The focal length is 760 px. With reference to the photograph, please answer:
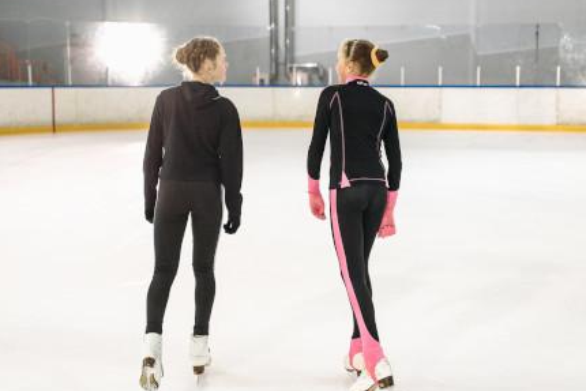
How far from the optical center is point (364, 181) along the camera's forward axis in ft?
8.89

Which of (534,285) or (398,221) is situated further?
(398,221)

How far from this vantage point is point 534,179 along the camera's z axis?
8234 mm

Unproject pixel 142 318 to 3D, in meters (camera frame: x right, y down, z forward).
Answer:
(-0.71, 0.58, 3.67)

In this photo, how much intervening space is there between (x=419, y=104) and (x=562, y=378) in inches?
511

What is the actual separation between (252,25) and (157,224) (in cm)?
1769

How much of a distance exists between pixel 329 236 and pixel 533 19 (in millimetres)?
14460

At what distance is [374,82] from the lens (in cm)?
1703

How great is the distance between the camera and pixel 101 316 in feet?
12.1

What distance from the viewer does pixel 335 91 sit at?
272cm

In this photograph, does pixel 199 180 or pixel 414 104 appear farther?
pixel 414 104

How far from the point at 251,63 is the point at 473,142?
728cm

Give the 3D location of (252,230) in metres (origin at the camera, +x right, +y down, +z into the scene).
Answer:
(-0.29, 0.26, 5.58)

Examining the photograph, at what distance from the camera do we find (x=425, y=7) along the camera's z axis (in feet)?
61.5

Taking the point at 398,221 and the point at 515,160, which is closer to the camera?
the point at 398,221

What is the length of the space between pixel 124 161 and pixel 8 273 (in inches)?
213

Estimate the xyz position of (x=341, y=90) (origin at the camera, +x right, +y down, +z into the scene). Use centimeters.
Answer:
(17, -38, 271)

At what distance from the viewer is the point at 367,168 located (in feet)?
8.90

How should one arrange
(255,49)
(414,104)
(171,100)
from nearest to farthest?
(171,100), (414,104), (255,49)

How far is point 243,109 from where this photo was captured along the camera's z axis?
16.0 metres

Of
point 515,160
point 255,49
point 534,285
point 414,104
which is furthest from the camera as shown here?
point 255,49

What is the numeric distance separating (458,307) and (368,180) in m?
1.35

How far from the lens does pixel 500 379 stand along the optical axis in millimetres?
2884
